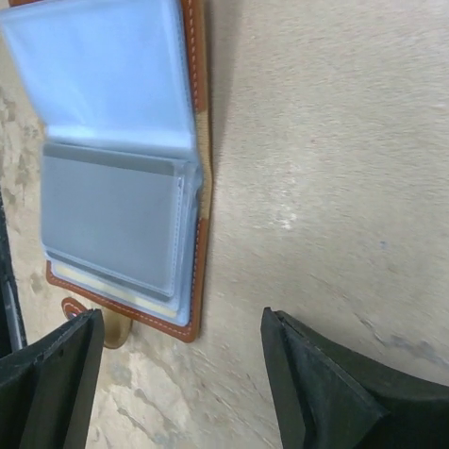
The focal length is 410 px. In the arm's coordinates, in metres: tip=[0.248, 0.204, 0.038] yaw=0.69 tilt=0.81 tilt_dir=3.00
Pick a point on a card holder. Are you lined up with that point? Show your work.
Card holder: pixel (107, 52)
Where the gripper would land if lowered straight down: (225, 276)
Gap right in the image ≈ -0.043 m
Gap up in the image ≈ 0.088 m
Image right, in the arm's axes = (cos(yaw), sin(yaw)) = (cos(0.69), sin(0.69)) = (0.771, 0.637)
Image up, in the arm's axes = (-sin(yaw), cos(yaw)) = (-0.637, 0.771)
Move = gap right × image right + gap up × image up = -0.043 × (0.771, 0.637) + 0.088 × (-0.637, 0.771) = (-0.089, 0.040) m
Goal = tip + move = (0.248, 0.204) + (-0.089, 0.040) = (0.159, 0.244) m
Length of the move = √((-0.089)² + 0.040²) = 0.098 m
Lined up (within 0.02 m)? 0.098 ≥ 0.02, so no
